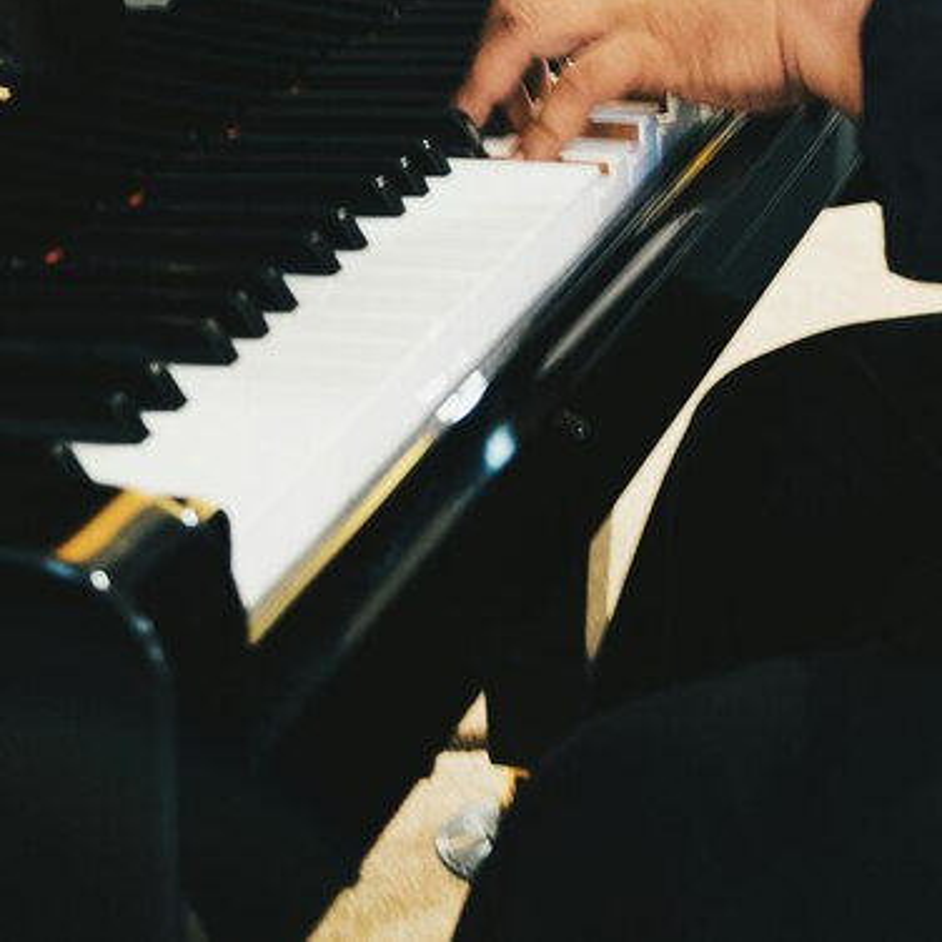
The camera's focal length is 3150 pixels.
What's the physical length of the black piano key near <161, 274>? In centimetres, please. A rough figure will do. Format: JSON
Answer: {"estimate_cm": 9}
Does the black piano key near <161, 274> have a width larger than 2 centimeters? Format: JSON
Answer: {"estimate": false}
